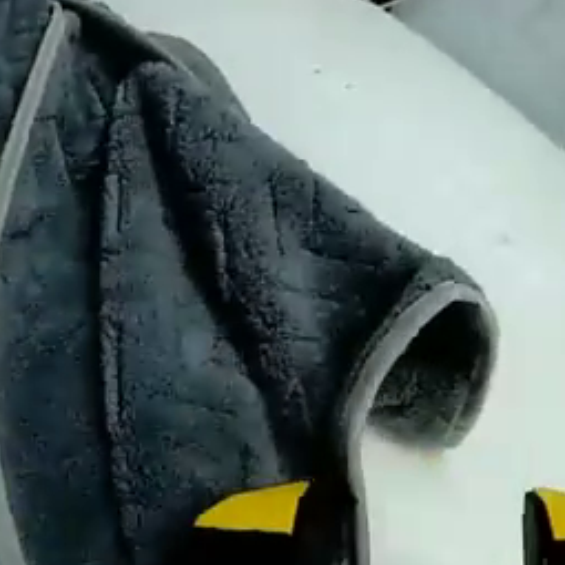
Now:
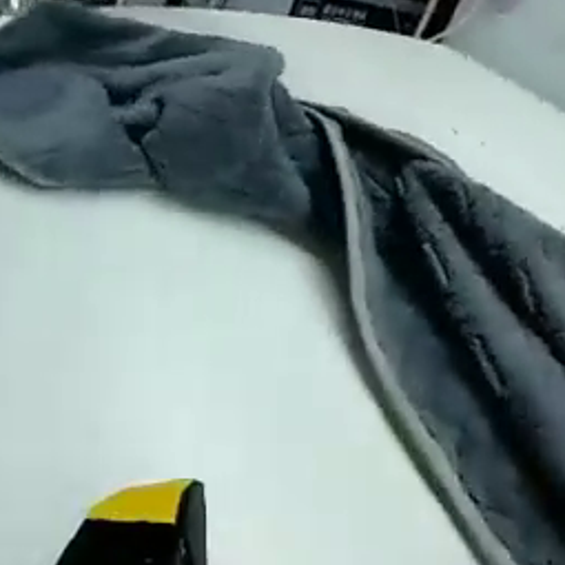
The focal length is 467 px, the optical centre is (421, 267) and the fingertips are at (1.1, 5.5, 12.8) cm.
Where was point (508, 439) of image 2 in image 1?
[105, 497]
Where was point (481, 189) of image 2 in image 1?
[208, 102]
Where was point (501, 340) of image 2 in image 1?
[162, 339]
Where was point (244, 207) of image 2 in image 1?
out of view
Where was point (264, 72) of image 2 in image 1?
out of view
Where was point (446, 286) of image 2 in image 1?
[111, 240]
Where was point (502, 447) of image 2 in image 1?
[102, 503]
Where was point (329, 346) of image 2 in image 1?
out of view
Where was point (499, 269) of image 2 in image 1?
[192, 221]
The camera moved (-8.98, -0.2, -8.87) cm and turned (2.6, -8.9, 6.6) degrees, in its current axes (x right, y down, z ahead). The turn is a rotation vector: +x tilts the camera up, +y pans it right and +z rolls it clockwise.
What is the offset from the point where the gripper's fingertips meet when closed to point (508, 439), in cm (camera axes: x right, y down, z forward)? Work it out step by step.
Same point in image 1: (105, 497)
Lens distortion: too large to triangulate
Estimated depth ≈ 18.2 cm
Right of the camera ≈ 3.6 cm
Down from the camera ≈ 7.2 cm
From the fingertips = (right, down, depth) - fingertips = (3.6, 7.2, 18.2) - (1.1, 5.5, 12.8) = (2.5, 1.7, 5.4) cm
Would the fingertips close on that exact spot? no
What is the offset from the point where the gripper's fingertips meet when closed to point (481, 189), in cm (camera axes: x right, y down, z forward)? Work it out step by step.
Same point in image 1: (208, 102)
Lens distortion: too large to triangulate
Estimated depth ≈ 24.6 cm
Right of the camera = (x - centre x) * depth / focal length = (481 - 421) * 24.6 / 467 = 3.2 cm
Down from the camera = (y - centre y) * depth / focal length = (189 - 267) * 24.6 / 467 = -4.1 cm
From the fingertips = (right, down, depth) - fingertips = (3.2, -4.1, 24.6) - (1.1, 5.5, 12.8) = (2.1, -9.6, 11.8) cm
Would the fingertips close on that exact spot? no
